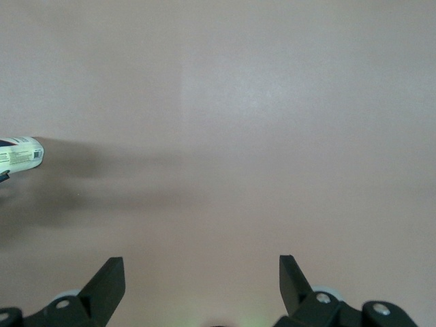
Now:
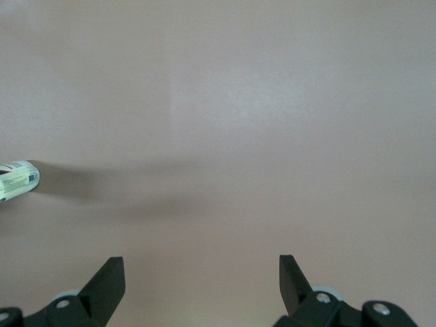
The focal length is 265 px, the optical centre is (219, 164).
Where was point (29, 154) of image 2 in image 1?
[34, 131]
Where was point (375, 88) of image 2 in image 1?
[386, 85]
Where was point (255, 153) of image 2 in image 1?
[263, 143]
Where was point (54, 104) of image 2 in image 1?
[62, 82]
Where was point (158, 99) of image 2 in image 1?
[169, 82]
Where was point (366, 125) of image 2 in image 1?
[374, 121]
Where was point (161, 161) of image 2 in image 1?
[168, 145]
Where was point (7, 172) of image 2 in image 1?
[14, 144]
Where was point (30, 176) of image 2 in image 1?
[36, 153]
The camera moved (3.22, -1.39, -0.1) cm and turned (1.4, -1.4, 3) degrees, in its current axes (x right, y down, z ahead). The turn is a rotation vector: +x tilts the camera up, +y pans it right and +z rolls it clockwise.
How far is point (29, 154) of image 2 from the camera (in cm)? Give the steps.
In image 1: (34, 131)
Lens distortion: small
Corrected for the turn = (34, 131) rotated by (-1.4, 1.4, -3) degrees = (43, 147)
Parallax in x = 43 - 29 = 14 px
Pixels from centre = 43 - 219 = -176 px
Depth = (focal length * move right - pixels from centre * move ahead) / parallax = (265 * 3.22 - (-176) * (-0.1)) / 14 = (853.3 - 17.6) / 14 = 835.7 / 14 = 59.7 cm
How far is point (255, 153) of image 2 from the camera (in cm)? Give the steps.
In image 1: (263, 143)
Lens distortion: small
Corrected for the turn = (263, 143) rotated by (-1.4, 1.4, -3) degrees = (269, 147)
Parallax in x = 269 - 255 = 14 px
Pixels from centre = 269 - 219 = 50 px
Depth = (focal length * move right - pixels from centre * move ahead) / parallax = (265 * 3.22 - 50 * (-0.1)) / 14 = (853.3 - (-5)) / 14 = 858.3 / 14 = 61.3 cm
